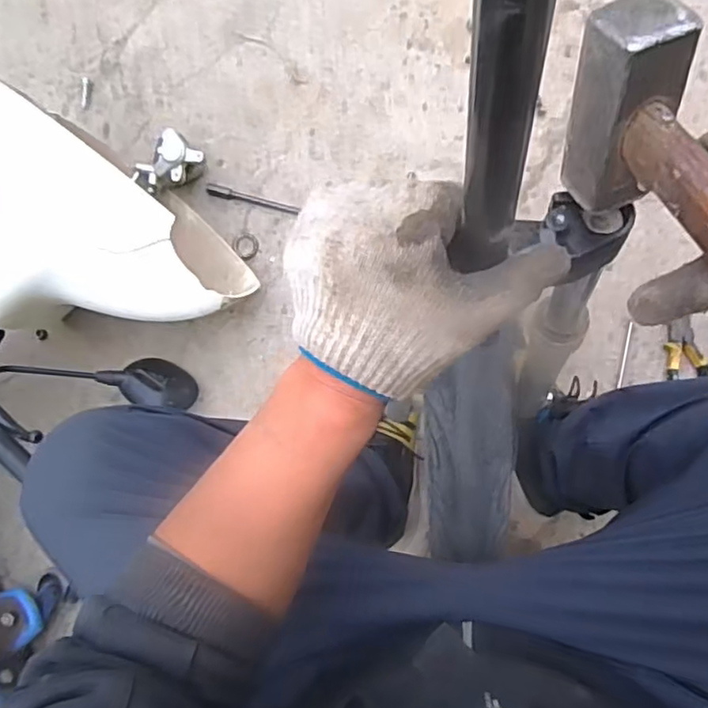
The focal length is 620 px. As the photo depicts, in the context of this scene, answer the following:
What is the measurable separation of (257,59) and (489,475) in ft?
2.607

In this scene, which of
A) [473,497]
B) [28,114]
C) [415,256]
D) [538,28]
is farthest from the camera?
[28,114]

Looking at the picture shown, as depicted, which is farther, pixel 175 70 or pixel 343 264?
pixel 175 70

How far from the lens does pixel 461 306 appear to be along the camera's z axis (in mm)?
327

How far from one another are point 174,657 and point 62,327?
85.3 centimetres

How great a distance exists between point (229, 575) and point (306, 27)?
94.0 centimetres

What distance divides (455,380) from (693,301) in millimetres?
244

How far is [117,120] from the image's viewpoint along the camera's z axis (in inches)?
42.31

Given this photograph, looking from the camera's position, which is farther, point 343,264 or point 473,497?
point 473,497

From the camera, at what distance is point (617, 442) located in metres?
0.623

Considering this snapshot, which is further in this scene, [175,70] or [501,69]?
[175,70]

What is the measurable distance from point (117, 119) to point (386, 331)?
913mm

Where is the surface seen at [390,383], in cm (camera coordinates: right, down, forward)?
(2.1, 1.8, 34.5)

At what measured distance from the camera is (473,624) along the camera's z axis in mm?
438

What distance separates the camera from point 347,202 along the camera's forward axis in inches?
13.91

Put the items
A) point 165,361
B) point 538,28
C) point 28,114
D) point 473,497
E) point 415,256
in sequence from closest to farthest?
point 538,28 → point 415,256 → point 473,497 → point 28,114 → point 165,361

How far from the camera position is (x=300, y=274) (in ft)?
1.182

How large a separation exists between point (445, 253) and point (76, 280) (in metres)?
0.678

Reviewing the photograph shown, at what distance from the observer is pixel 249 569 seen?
33.1 cm

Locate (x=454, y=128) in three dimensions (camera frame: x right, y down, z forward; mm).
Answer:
(154, -329, 978)

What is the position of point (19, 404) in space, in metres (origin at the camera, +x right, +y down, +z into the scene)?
(-0.551, 0.091, 1.067)

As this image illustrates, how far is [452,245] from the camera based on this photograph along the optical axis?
0.329 meters

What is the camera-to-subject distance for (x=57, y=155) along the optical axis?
2.775ft
